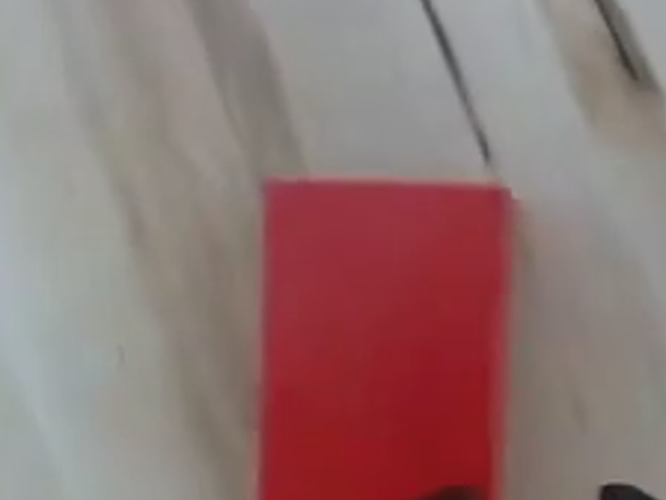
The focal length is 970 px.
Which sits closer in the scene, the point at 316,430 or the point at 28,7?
the point at 316,430

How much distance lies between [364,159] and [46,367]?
55mm

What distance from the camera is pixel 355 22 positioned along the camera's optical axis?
0.441ft

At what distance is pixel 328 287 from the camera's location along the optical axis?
10.4cm

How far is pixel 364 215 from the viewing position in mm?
105

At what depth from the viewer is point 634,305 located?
0.124 metres

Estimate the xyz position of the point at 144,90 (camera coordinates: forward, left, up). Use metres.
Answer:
(0.141, 0.026, 0.022)

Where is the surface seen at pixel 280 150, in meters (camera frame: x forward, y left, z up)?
(0.136, 0.007, 0.013)

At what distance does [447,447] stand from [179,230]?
2.21 inches

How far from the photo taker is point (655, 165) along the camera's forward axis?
124 millimetres

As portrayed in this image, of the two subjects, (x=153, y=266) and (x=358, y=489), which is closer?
(x=358, y=489)

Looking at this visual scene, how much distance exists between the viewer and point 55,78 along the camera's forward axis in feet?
0.475

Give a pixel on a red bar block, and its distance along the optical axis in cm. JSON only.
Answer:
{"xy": [379, 370], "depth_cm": 10.3}

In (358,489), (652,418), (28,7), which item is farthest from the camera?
(28,7)

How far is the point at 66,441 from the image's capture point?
0.469 feet

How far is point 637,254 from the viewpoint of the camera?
124 mm

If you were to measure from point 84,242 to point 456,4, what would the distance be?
0.062 meters
